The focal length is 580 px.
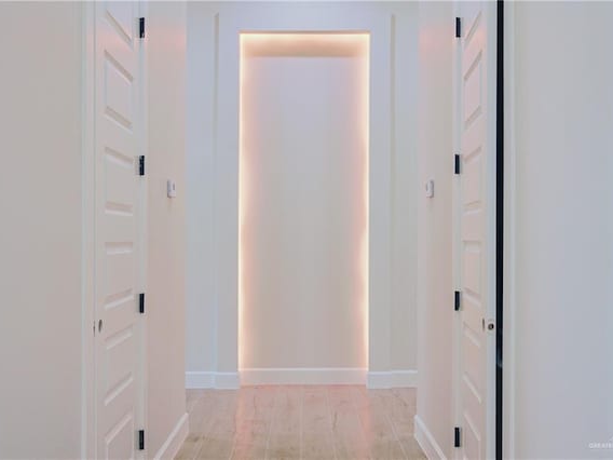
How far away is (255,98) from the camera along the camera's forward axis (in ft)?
14.3

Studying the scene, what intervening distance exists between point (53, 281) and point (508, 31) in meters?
1.48

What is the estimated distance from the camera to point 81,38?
1697 millimetres

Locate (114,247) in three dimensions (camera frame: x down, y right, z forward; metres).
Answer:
(0.06, -0.67, 2.02)

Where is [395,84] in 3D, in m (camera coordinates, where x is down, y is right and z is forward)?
(-1.06, 0.65, 4.26)

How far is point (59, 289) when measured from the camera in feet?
5.07

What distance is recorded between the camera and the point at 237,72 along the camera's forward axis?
13.7 ft

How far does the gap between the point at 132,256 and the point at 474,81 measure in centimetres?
142

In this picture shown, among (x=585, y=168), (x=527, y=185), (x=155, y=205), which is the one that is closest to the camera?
(x=585, y=168)

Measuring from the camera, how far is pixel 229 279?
4.17 meters

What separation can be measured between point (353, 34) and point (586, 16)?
3.09m

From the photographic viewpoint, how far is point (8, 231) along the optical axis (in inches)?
49.9

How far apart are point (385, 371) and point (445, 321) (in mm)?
1791

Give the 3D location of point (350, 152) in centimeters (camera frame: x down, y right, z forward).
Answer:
(-58, 33, 435)

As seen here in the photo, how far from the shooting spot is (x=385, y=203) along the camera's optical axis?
13.8 ft

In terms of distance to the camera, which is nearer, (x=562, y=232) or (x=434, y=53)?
(x=562, y=232)

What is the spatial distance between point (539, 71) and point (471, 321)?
3.07 ft

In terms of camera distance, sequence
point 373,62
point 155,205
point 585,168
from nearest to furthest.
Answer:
point 585,168
point 155,205
point 373,62

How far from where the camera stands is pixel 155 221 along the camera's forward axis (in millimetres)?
2526

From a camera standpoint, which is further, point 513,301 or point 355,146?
point 355,146

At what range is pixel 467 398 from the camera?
7.09 feet

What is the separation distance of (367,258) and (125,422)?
8.18ft

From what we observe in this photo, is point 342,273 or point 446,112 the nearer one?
point 446,112
